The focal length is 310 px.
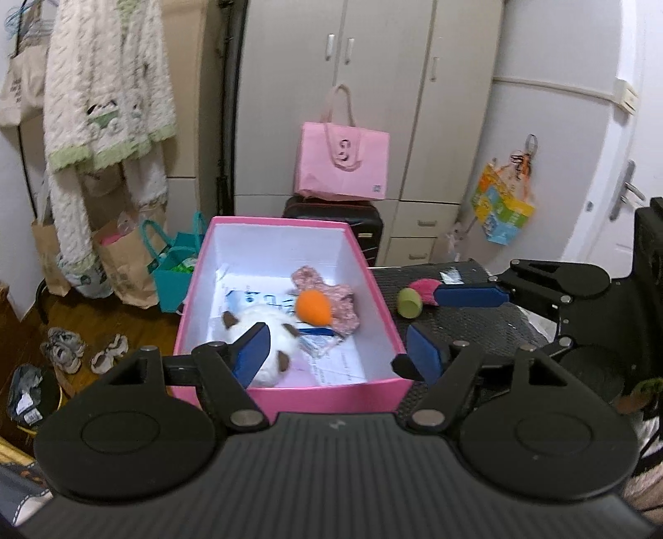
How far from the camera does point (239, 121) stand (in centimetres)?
99.1

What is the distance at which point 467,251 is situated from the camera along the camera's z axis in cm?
136.9

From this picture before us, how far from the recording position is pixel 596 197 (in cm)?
68.7

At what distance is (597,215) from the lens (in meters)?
0.72

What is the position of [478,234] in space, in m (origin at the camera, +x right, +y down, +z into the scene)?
(0.642, -0.094, 1.278)

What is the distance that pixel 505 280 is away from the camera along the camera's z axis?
7.70 inches

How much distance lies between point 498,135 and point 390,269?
0.96 metres

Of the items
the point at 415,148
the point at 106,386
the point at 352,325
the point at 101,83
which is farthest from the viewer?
the point at 415,148

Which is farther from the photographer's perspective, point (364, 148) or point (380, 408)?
point (364, 148)

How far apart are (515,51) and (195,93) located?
52.01 inches

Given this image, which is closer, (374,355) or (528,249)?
(374,355)

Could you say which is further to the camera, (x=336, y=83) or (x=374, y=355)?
(x=336, y=83)

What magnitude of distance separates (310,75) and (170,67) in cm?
54.6

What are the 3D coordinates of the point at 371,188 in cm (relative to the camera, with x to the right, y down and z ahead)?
(12.9, -23.8, 107.8)

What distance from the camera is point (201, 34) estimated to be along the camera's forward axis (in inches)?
33.41

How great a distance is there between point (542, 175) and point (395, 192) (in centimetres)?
62.0

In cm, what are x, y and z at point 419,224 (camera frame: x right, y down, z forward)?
(39.8, -14.5, 140.9)

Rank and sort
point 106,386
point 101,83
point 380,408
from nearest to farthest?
1. point 106,386
2. point 380,408
3. point 101,83

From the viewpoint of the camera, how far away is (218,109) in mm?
1178

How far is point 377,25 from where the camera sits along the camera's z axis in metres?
0.89

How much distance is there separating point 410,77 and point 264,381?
1.16 meters

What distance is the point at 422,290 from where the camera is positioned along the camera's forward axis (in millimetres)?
489

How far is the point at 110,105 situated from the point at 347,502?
969 mm
